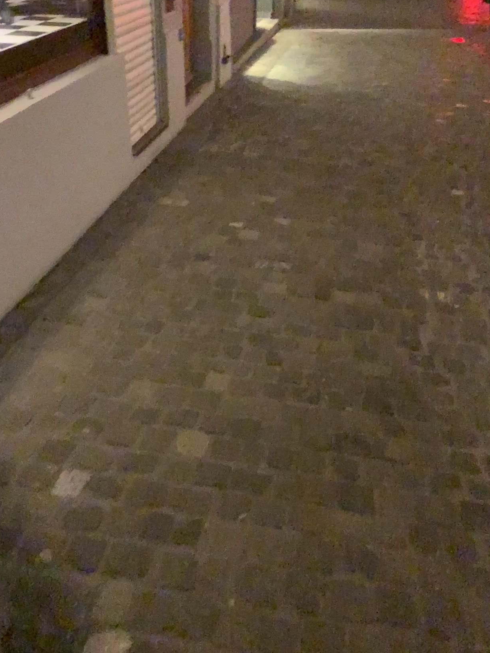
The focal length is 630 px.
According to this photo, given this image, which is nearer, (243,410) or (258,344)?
(243,410)

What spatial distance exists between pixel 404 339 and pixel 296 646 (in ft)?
4.41

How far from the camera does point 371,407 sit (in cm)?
201

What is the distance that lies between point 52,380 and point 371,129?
12.5 ft

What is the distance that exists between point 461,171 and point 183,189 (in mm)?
1905

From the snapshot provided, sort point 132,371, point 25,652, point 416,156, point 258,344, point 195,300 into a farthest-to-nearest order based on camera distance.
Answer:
1. point 416,156
2. point 195,300
3. point 258,344
4. point 132,371
5. point 25,652

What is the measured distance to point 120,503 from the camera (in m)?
1.60

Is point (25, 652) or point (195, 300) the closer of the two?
point (25, 652)

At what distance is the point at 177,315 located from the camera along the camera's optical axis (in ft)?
7.92

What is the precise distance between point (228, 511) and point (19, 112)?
164 centimetres

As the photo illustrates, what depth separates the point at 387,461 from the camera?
5.91ft

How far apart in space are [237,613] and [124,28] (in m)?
3.00

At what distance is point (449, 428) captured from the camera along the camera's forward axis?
1952mm

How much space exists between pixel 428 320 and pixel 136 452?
1.34m

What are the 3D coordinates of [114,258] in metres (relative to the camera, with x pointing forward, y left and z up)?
(2.80, 0.58, 0.30)

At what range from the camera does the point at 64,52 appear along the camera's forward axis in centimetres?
285

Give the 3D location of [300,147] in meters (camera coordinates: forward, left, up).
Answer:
(4.45, -0.39, 1.26)

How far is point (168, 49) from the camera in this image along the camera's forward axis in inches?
164

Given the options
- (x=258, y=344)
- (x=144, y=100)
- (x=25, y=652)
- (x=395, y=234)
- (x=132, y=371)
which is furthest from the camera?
(x=144, y=100)

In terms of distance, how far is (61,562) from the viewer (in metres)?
1.44

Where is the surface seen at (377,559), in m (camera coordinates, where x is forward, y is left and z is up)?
(1.50, -0.32, -0.56)

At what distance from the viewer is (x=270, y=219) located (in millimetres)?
3284

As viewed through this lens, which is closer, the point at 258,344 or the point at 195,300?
the point at 258,344
